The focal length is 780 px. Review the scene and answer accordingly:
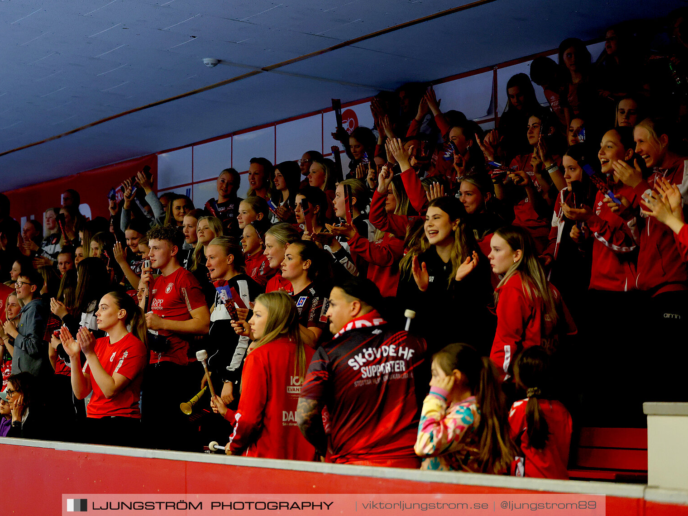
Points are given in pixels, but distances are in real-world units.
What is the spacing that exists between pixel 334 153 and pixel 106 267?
2.84 metres

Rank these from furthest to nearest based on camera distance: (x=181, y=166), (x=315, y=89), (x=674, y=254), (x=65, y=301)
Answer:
1. (x=181, y=166)
2. (x=315, y=89)
3. (x=65, y=301)
4. (x=674, y=254)

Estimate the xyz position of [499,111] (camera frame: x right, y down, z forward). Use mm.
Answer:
(1493, -1402, 7478)

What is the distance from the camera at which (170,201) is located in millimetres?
8997

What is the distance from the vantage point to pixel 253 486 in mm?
3405

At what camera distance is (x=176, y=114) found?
9.51m

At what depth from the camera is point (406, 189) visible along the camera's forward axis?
6042 mm

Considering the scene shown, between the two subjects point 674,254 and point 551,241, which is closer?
point 674,254

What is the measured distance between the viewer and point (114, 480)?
13.2 ft

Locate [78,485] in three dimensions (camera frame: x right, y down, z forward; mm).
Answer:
(-1433, 1230, 4184)

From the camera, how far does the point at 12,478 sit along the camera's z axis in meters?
4.61

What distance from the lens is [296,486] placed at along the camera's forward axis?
3.22 m

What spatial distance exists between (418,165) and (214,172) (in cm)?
428

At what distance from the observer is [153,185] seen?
11845mm

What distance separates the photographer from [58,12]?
6111 mm

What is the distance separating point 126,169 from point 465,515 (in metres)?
10.4

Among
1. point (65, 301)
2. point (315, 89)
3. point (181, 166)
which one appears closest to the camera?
point (65, 301)

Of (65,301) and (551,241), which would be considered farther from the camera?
(65,301)

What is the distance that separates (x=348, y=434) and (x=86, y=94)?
618 centimetres

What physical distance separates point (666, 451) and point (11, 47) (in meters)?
6.53

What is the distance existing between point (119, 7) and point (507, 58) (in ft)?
11.8

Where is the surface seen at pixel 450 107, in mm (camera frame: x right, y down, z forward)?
(1080, -1520, 7906)
